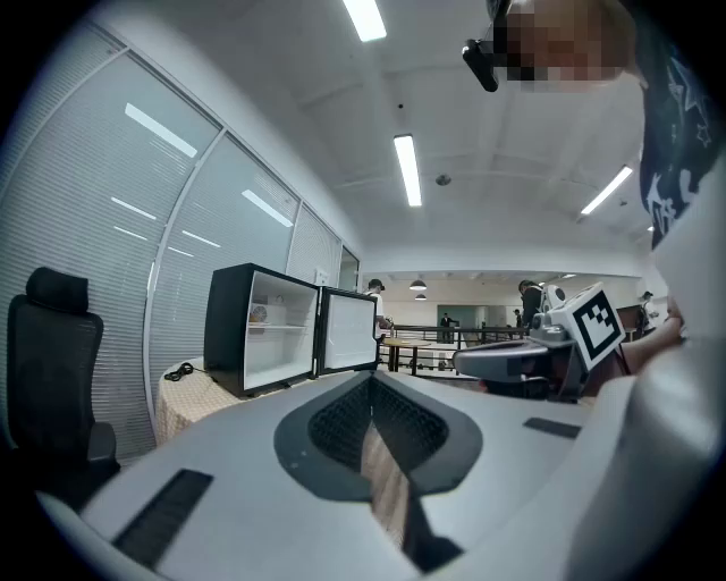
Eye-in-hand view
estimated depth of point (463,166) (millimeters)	2236
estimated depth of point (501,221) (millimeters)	2960
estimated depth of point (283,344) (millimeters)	894
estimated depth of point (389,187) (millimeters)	2910
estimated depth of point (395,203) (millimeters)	3303
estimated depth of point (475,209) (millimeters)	3156
